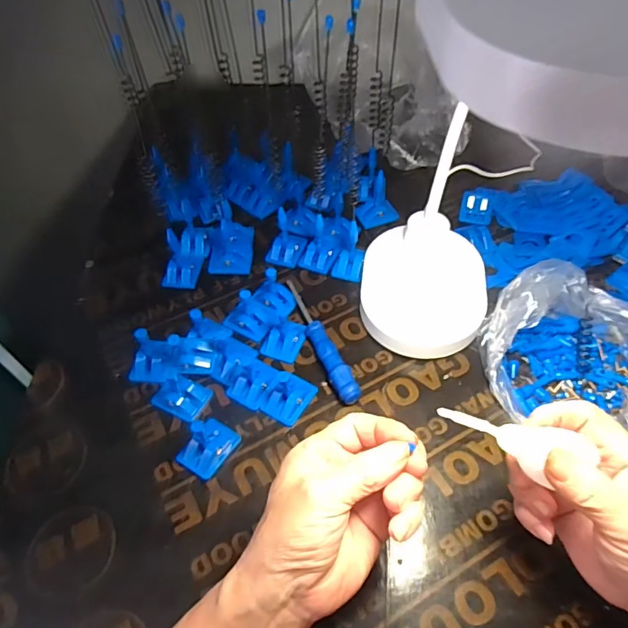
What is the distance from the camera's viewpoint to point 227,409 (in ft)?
1.362

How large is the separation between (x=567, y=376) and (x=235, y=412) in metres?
0.295

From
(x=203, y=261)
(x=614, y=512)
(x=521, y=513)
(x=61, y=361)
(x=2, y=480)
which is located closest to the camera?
(x=614, y=512)

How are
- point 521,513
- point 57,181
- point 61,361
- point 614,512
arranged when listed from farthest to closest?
point 57,181
point 61,361
point 521,513
point 614,512

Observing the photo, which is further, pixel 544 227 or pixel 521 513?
pixel 544 227

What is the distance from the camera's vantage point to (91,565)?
0.339 metres

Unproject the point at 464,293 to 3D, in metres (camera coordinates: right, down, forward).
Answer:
(0.146, -0.019, 0.460)

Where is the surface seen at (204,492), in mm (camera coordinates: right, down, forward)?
(-86, 142, 370)

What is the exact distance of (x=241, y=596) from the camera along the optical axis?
0.791 ft

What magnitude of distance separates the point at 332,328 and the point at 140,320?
7.60 inches

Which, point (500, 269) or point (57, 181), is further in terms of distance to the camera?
point (57, 181)

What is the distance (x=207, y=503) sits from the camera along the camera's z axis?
0.364 meters

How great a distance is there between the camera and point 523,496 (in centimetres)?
28.3

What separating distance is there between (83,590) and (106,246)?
0.357 meters

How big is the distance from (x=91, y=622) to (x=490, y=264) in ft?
1.543

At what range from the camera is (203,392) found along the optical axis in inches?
16.67

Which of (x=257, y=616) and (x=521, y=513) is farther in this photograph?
(x=521, y=513)

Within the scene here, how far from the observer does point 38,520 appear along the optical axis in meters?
0.354

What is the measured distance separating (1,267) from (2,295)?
0.146ft

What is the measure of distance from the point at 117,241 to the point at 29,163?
379 millimetres

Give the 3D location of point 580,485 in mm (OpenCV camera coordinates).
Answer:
(142, 91, 242)

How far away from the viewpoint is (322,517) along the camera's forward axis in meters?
0.242

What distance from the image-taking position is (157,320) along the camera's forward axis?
485mm
